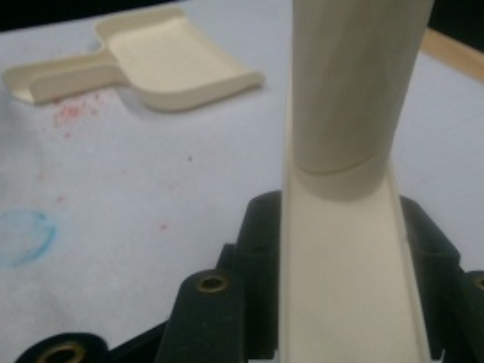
Question: Which border of the image, right or left, is nearer to the handle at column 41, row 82?
Answer: Left

Question: Suppose two grippers wait at opposite side edges of the image. Which one, left or right, has the shorter reach to the handle?
Answer: Left

Question: To spot the blue stain near the beginning of an edge-to-edge sweep of the photo, should the sweep begin at the left or right edge?
Answer: Left

Question: If the picture stays fixed, which way must the frame move to put the blue stain in the centre, right or left?
Answer: Left

